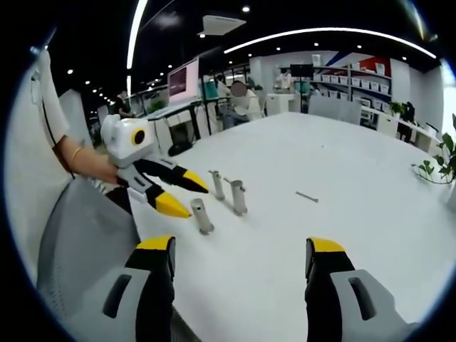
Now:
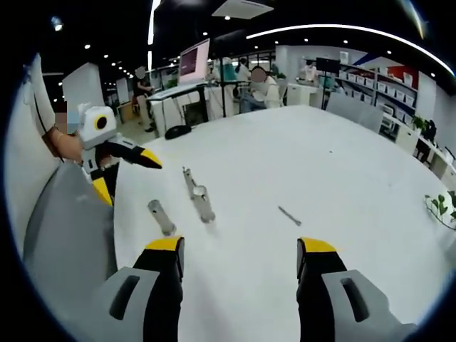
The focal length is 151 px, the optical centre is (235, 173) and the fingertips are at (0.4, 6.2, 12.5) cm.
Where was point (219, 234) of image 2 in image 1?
[255, 222]
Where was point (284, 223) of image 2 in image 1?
[304, 203]
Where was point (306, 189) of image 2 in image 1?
[312, 176]
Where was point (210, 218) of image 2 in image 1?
[243, 211]
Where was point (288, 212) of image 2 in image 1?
[306, 194]
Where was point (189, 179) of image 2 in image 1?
[219, 179]
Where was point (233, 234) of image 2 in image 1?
[267, 219]
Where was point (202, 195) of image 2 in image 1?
[240, 187]
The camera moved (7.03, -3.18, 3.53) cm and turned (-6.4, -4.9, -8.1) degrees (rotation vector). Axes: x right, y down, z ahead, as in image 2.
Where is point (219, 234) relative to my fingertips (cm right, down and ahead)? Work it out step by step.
Same point in image 1: (255, 222)
Lens distortion: small
Without the rotation = (255, 222) rotated by (6.4, 4.9, 8.1) degrees = (262, 208)
Shift in x = 262 − 219 = 43 px
Pixels from centre = 262 − 235 = 27 px
Depth = (focal length × move right − pixels from centre × move ahead) / shift = (151 × 7.03 − 27 × 3.53) / 43 = (1061.53 − 95.31) / 43 = 966.22 / 43 = 22.5 cm
Right of the camera ≈ -2.5 cm
Down from the camera ≈ 9.6 cm
From the fingertips = (right, down, depth) − fingertips = (-2.5, 9.6, 22.5) − (0.4, 6.2, 12.5) = (-2.9, 3.4, 10.0) cm
Is that point where the fingertips would close? no
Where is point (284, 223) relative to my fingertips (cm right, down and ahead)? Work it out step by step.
Same point in image 1: (304, 203)
Lens distortion: too large to triangulate
Depth by eye ≈ 22.3 cm
Right of the camera ≈ 7.7 cm
Down from the camera ≈ 7.9 cm
From the fingertips = (right, down, depth) − fingertips = (7.7, 7.9, 22.3) − (0.4, 6.2, 12.5) = (7.3, 1.7, 9.8) cm
Is that point where the fingertips would close? no
